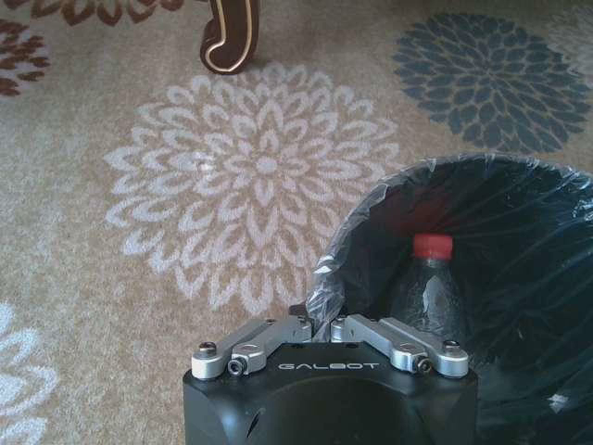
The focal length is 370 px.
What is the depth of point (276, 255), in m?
0.484
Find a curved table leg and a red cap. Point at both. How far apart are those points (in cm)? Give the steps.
Curved table leg: at (230, 36), depth ≈ 56.2 cm
Red cap: at (433, 246), depth ≈ 24.1 cm
Difference in the image plane ≈ 36.4 cm
Depth difference = 56.2 - 24.1 = 32.1 cm
Total distance = √(difference in the image plane² + depth difference²) = √(36.4² + 32.1²) = 48.5 cm
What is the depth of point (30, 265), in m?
0.447
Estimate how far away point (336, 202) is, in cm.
53.0
